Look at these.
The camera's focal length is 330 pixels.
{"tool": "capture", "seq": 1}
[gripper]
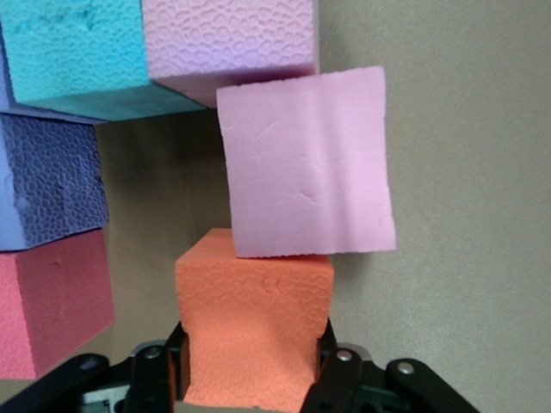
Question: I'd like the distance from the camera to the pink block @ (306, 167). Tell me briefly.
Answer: Looks like 0.116m.

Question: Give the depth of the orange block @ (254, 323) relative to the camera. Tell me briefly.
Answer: Maybe 0.125m.

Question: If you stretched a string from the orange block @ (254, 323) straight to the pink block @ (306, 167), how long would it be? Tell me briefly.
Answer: Just about 0.061m.

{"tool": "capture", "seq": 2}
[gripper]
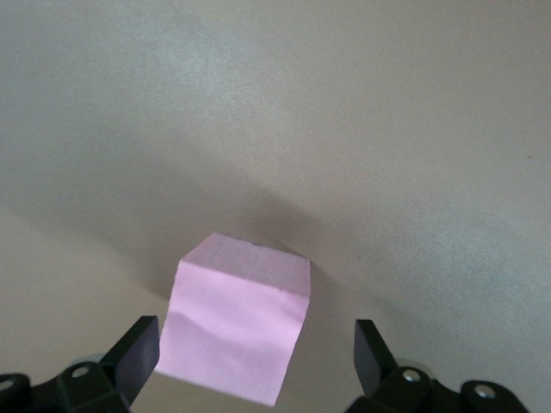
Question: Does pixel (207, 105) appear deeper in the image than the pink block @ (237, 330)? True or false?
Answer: True

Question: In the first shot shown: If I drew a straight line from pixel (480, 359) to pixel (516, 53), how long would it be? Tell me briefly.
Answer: Just about 0.152m.

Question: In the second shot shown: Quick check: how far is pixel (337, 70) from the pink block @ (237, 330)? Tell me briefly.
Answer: Around 0.150m.

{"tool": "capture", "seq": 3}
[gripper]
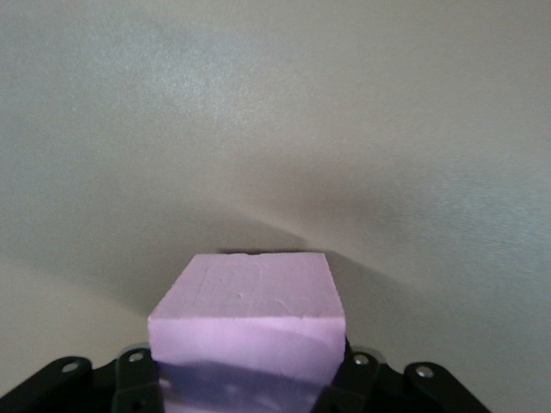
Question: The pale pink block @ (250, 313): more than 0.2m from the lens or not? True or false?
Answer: False

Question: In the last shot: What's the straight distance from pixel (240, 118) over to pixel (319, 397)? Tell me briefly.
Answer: Around 0.126m.

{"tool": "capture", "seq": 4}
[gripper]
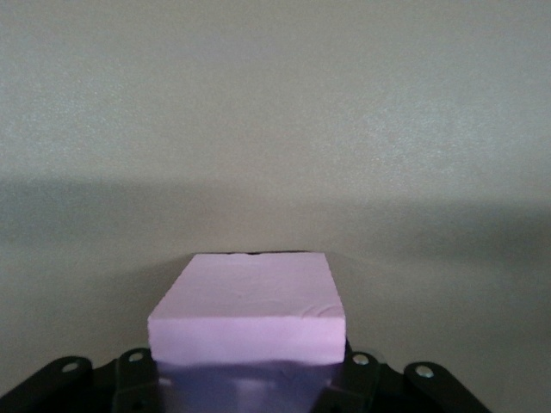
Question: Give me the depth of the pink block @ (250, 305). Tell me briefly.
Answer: Maybe 0.114m.

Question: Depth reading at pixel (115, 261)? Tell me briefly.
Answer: About 0.161m from the camera.

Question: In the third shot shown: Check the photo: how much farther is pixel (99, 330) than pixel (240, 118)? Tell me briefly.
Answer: Approximately 0.032m.

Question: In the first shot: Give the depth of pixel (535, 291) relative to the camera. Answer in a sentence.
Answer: It's roughly 0.165m from the lens.

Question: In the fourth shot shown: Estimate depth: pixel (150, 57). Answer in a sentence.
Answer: It's about 0.152m away.

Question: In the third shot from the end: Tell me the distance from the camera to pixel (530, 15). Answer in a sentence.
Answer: I'd estimate 0.178m.

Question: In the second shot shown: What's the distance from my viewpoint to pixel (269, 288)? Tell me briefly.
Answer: 0.152m.

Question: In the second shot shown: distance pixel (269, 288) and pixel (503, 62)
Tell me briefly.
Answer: Roughly 0.177m.

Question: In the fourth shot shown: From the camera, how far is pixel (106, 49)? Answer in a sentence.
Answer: It's about 0.150m away.

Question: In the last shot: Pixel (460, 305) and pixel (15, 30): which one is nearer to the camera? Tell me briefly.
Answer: Pixel (15, 30).

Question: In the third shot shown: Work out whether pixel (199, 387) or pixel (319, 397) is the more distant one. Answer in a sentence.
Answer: The farther one is pixel (199, 387).

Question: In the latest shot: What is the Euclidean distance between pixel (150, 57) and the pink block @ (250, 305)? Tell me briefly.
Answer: Close to 0.120m.

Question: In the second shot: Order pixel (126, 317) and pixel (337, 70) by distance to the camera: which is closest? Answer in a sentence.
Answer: The nearer one is pixel (337, 70).

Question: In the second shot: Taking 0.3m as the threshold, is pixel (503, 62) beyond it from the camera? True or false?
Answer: False

